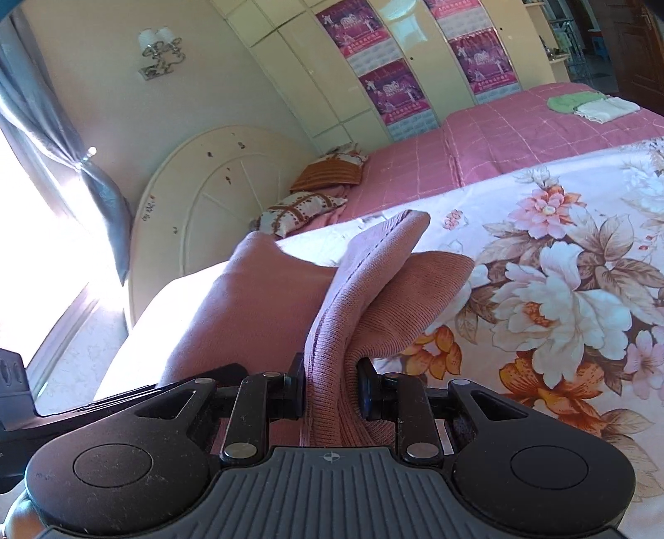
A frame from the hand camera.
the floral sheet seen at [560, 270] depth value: 0.22 m
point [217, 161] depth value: 1.36 m
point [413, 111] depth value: 2.02 m
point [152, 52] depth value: 0.99 m
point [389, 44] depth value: 1.70 m
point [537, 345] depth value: 0.20 m
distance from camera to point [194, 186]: 1.21 m
